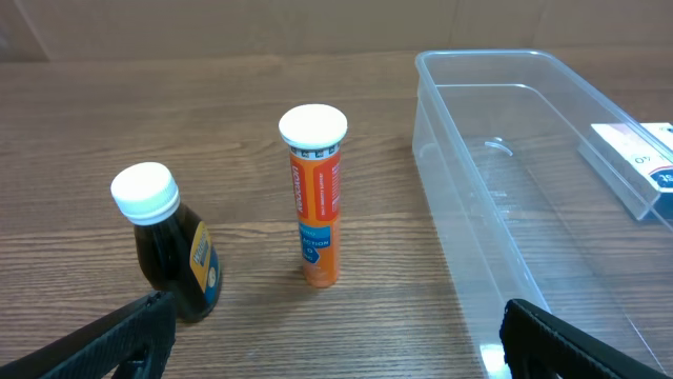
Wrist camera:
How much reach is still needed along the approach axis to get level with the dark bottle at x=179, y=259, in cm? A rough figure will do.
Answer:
9
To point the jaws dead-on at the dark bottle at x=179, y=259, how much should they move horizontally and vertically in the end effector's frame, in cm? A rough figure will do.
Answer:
9 to the left; 5 down
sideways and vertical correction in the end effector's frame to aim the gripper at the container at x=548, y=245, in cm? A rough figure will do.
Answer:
17 to the right; 9 down
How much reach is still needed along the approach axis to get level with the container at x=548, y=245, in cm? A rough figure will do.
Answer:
16
